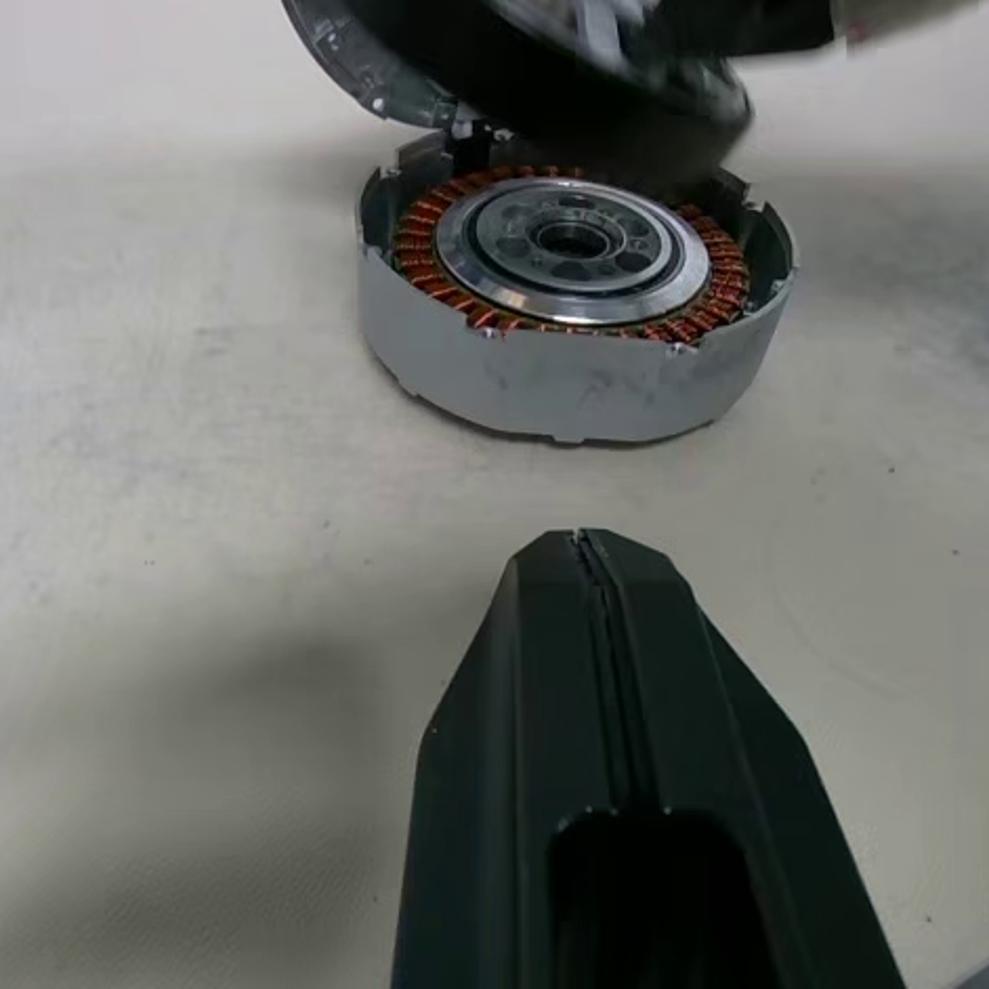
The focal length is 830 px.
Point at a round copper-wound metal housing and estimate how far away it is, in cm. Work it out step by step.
Location: (572, 297)
Edge pixels: (361, 256), (776, 331)
Span in the image = √((776 - 361)² + (331 - 256)²) = 422 px
True span ≈ 8.3 cm
Depth = focal length · true span / span in the image = 830 · 8.3 / 422 = 16.3 cm
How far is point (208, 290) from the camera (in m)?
0.191
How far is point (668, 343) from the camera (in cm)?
15.0
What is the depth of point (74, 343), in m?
0.175
